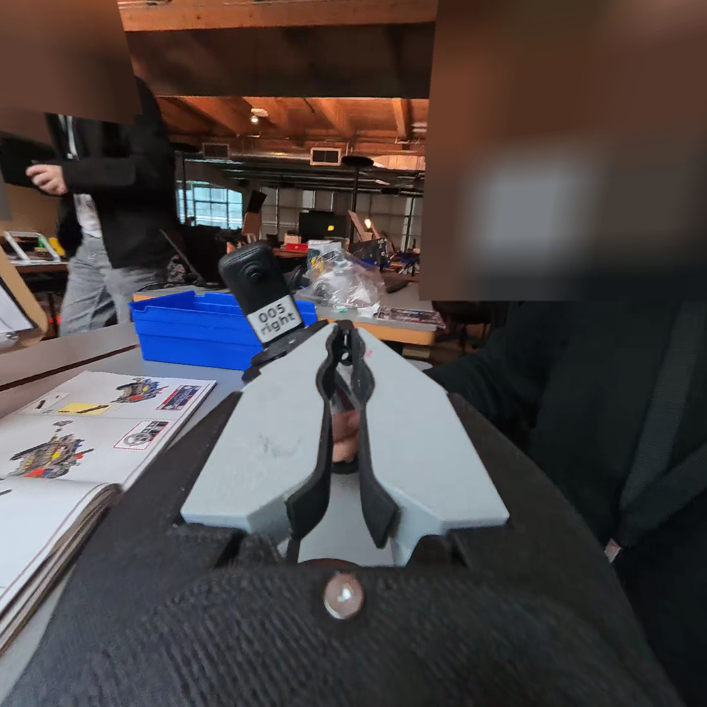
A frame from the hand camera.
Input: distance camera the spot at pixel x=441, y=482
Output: About 7.0 centimeters.
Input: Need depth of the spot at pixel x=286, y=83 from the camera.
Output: Looks like 375.7 centimeters.
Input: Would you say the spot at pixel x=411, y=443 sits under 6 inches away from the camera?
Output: Yes
